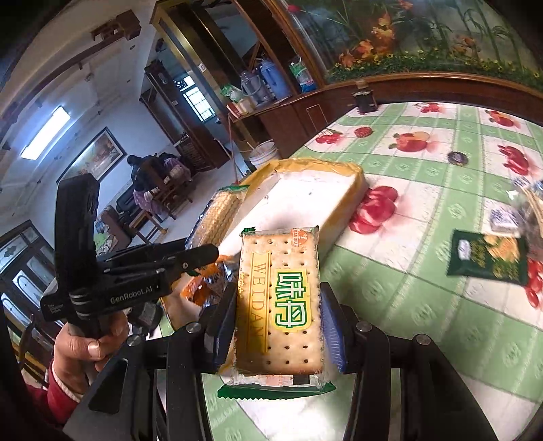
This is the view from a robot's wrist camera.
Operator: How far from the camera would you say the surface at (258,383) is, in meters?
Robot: 0.081m
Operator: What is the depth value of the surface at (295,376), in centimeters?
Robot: 8.2cm
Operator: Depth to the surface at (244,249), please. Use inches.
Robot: 5.0in
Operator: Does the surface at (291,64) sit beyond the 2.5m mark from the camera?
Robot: no
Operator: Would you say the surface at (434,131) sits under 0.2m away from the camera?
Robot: no
